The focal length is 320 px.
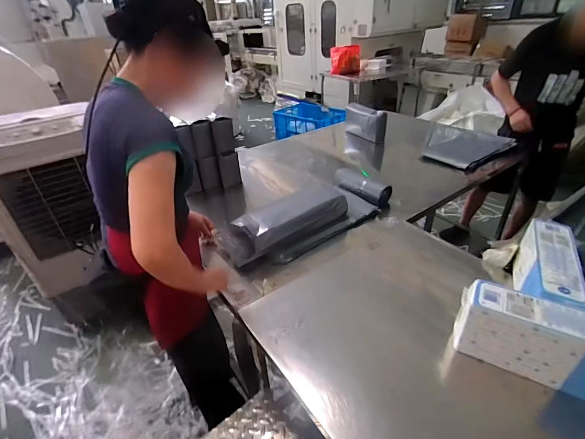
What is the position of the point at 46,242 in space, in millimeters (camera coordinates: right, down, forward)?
(-1160, 110, 1519)

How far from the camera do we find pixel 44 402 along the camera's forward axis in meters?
1.498

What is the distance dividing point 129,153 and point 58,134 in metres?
1.012

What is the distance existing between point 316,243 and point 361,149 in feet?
3.590

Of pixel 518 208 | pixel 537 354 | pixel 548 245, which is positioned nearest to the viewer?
pixel 537 354

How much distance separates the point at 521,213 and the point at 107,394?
2.777 m

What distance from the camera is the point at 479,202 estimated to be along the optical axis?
2305 millimetres

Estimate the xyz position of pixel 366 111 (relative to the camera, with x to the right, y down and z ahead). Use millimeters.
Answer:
(449, -652, 1913)

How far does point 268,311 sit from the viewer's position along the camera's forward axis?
2.851 ft

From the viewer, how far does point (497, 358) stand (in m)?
0.691

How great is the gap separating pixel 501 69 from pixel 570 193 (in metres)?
0.879

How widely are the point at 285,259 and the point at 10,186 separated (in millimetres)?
1230

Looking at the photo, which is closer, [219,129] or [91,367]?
[219,129]

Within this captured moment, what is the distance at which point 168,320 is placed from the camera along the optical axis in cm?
92.1

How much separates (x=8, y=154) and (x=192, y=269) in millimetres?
1119

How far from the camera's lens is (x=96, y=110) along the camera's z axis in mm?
724

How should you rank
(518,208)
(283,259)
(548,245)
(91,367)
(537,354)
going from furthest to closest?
1. (518,208)
2. (91,367)
3. (283,259)
4. (548,245)
5. (537,354)

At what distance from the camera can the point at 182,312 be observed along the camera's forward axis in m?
0.973

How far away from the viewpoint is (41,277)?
1.542 metres

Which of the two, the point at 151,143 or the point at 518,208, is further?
the point at 518,208

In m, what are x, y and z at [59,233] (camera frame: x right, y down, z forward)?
(-1.112, 0.069, 1.538)

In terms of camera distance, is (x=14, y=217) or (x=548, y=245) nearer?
(x=548, y=245)

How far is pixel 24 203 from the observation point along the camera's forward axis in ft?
4.645
